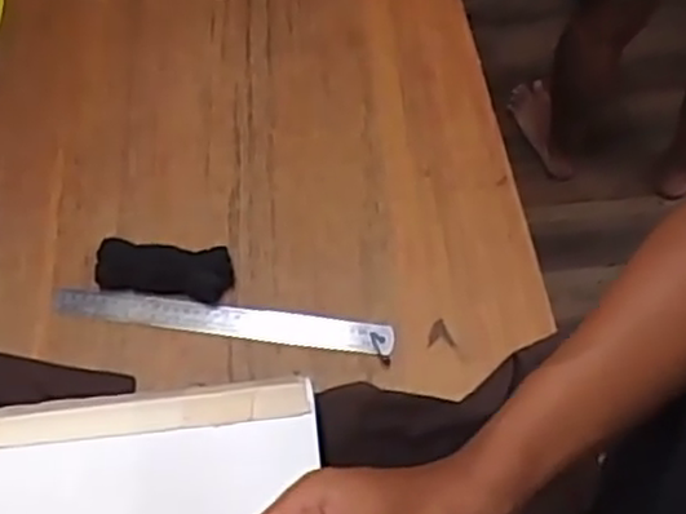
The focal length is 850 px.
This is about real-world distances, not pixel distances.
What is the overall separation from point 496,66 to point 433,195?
115.3cm

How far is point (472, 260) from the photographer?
0.860 metres

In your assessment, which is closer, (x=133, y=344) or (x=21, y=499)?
(x=21, y=499)

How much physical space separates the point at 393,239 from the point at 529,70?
4.009 ft

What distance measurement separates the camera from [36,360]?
0.812 metres

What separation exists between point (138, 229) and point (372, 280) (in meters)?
0.242

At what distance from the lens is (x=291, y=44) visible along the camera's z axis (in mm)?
999

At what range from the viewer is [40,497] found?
588 mm

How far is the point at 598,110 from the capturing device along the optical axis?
1.879 metres

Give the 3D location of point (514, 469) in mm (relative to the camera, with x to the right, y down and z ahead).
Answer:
(84, 101, 433)

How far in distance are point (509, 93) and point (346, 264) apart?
3.962ft

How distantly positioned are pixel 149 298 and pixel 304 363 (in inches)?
6.43

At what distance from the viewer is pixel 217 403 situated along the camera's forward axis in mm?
619

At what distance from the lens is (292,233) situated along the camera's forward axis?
877mm

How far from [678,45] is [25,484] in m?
1.783

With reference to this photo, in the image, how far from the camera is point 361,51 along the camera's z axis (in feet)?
3.231

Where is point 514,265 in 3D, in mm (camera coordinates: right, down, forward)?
(171, 5, 852)

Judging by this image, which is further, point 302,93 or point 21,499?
point 302,93

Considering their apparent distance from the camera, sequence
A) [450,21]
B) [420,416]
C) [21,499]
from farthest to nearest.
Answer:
[450,21]
[420,416]
[21,499]

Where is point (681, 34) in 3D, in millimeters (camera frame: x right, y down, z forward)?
(791, -521, 1922)

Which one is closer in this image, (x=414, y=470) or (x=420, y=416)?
(x=414, y=470)

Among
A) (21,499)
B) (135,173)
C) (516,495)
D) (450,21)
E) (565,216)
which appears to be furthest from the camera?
(565,216)

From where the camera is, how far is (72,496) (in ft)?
1.936
